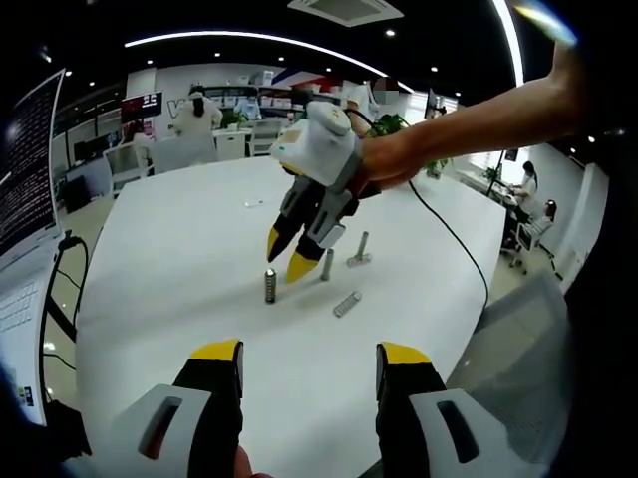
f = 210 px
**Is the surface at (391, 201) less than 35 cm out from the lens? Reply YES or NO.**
NO

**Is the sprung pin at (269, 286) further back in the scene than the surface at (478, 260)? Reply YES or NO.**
NO

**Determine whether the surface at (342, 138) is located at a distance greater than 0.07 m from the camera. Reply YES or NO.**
YES

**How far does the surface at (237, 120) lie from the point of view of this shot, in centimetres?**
298.2 cm

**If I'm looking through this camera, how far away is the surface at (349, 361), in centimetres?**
23.2 cm

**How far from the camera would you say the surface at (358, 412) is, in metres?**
0.177 m

